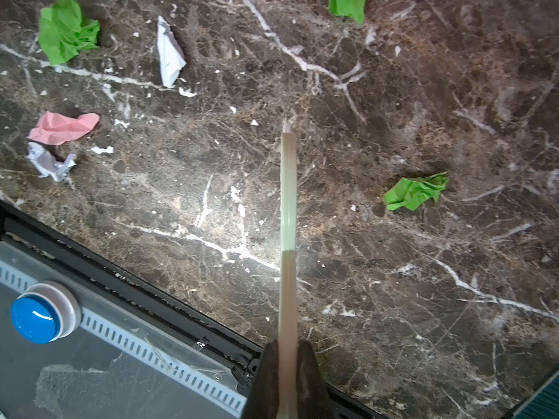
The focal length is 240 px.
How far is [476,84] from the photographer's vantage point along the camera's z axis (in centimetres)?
24.3

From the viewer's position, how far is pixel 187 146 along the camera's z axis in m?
0.300

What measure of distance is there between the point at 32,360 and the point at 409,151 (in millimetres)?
658

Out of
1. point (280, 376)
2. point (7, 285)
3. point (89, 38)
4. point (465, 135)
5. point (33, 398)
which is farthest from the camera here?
point (33, 398)

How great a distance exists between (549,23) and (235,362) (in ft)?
1.685

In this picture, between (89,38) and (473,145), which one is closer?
(473,145)

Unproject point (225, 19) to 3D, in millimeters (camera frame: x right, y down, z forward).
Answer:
(-57, -190, 266)

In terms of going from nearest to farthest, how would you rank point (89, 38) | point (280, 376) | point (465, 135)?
1. point (280, 376)
2. point (465, 135)
3. point (89, 38)

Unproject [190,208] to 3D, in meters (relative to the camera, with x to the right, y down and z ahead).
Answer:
(-0.115, -0.001, 0.316)

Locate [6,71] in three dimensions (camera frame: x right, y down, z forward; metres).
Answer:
(-0.340, -0.162, 0.314)

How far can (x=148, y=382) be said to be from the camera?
38.3 centimetres

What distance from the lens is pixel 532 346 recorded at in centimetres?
28.5

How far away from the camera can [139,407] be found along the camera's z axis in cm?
39.6

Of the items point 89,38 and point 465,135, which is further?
point 89,38

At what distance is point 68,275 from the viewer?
0.364m

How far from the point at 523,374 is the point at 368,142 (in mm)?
346

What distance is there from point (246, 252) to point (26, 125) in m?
0.327

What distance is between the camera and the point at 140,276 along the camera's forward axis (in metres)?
0.348

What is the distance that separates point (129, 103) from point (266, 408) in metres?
0.342

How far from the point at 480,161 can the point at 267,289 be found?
0.286 meters

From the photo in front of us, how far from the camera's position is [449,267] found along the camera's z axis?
0.282 metres

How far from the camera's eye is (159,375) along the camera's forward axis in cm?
37.6

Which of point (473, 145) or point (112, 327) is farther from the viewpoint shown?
point (112, 327)
